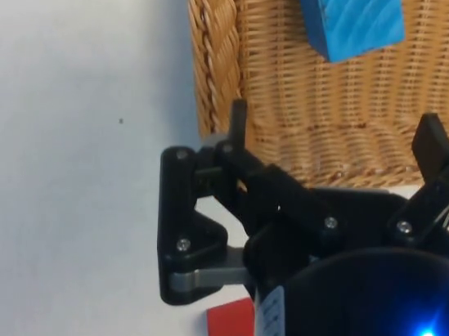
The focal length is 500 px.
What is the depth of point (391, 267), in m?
0.117
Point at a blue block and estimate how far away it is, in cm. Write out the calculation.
Pixel: (352, 15)
Endpoints: (304, 20), (403, 20)
Apparent size = 403 − 304 = 99 px
Actual size ≈ 6.3 cm
Depth = focal length × actual size / apparent size = 500 × 6.3 / 99 = 31.8 cm
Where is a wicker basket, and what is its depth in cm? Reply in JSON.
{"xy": [215, 60], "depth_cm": 30.7}
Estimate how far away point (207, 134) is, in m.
0.331
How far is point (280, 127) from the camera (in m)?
0.392
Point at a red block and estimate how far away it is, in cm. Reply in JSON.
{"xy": [233, 330], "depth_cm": 48.3}
